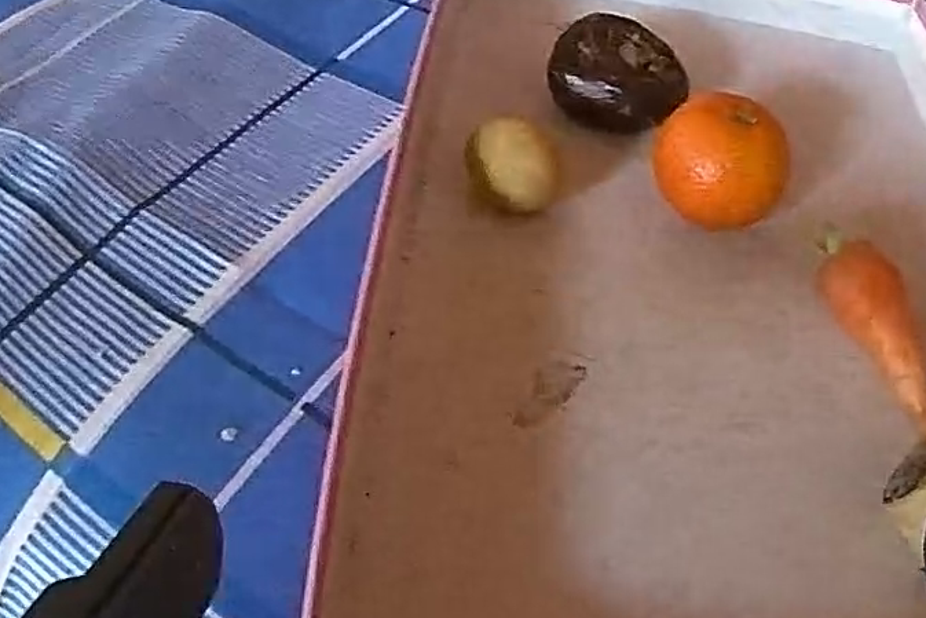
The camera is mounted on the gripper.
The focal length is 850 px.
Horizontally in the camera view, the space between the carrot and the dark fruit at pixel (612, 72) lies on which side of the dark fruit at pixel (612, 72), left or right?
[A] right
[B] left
[A] right
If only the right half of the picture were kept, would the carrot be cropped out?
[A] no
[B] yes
[A] no
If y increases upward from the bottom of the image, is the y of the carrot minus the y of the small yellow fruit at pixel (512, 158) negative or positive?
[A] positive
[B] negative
[B] negative
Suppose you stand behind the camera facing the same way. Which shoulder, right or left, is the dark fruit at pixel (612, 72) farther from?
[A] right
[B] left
[B] left
